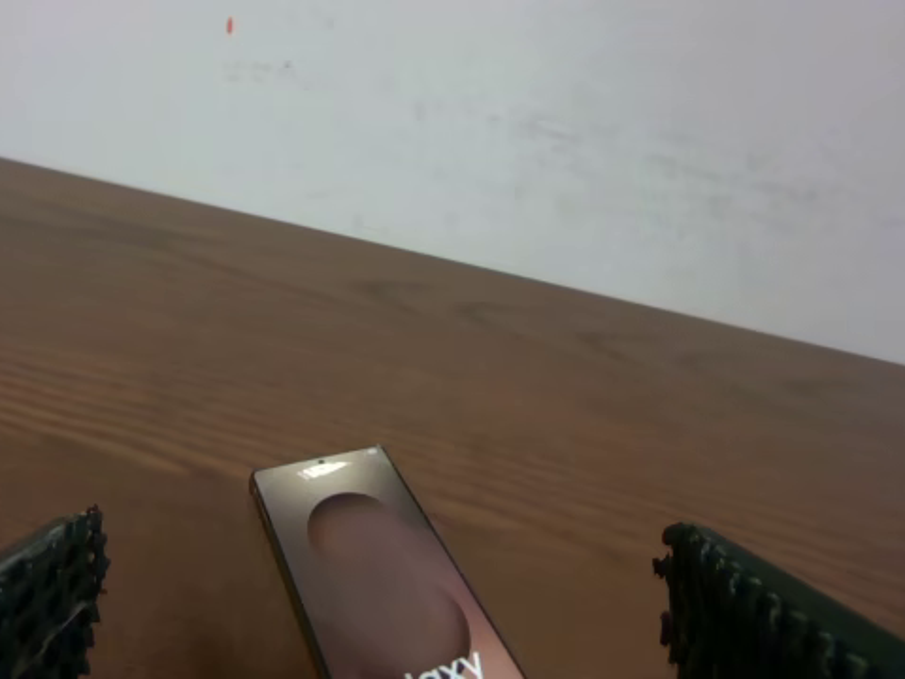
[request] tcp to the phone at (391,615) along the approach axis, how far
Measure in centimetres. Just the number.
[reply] 11.4
